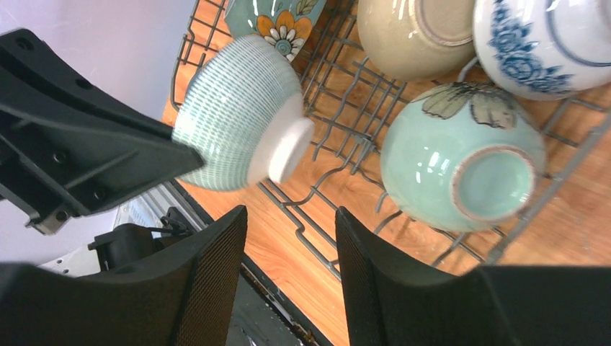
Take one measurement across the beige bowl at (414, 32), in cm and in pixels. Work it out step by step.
True size ≈ 8.8 cm
Edges: (360, 41), (471, 41)
Size in pixels = 471 − 360 = 111 px
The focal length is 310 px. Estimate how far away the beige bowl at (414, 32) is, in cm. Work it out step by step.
Distance = focal length × true size / size in pixels = 310 × 8.8 / 111 = 24.6 cm
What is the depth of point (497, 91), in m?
0.22
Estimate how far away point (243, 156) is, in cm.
17.8
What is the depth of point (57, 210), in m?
0.18
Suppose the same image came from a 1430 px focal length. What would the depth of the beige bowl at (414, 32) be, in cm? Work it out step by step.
Distance = focal length × true size / size in pixels = 1430 × 8.8 / 111 = 113.4 cm
